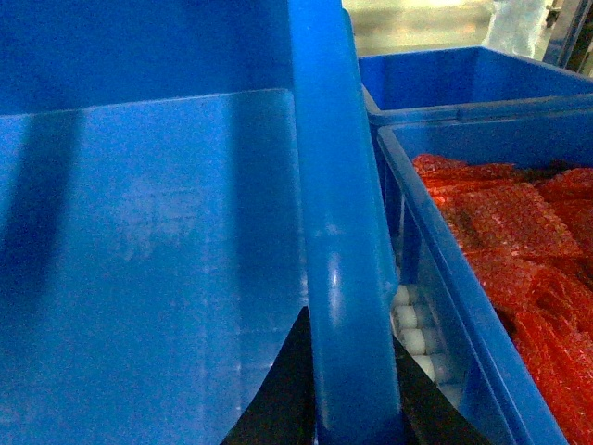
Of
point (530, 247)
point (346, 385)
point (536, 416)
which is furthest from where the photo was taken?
point (530, 247)

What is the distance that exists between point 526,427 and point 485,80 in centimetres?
88.6

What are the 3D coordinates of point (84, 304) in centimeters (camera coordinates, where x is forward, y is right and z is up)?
(24.2, -14.3, -4.8)

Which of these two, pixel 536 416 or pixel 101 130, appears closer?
pixel 536 416

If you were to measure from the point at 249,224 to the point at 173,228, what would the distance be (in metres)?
0.05

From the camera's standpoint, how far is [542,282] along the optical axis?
350 mm

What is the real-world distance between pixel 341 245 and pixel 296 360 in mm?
25

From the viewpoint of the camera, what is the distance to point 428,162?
483 mm

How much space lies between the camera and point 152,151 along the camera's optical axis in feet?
0.93

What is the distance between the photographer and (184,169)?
275 mm

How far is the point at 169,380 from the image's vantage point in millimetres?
218

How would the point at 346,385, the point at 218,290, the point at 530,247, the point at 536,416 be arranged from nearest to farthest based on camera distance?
the point at 346,385, the point at 536,416, the point at 218,290, the point at 530,247

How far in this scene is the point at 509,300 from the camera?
337 mm

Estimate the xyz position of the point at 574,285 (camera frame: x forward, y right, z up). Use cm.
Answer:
(34.3, 25.2, -5.0)

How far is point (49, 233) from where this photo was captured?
262 mm

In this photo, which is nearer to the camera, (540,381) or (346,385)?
(346,385)

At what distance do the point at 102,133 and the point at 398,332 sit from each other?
1.180 ft

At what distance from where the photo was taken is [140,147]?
284 mm

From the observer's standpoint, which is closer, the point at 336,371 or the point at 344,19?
the point at 336,371

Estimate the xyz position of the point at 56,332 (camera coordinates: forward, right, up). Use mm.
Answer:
(236, -157, -65)

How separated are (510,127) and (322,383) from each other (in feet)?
1.78

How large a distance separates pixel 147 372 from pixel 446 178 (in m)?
0.41

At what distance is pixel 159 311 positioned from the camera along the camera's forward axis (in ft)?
0.78
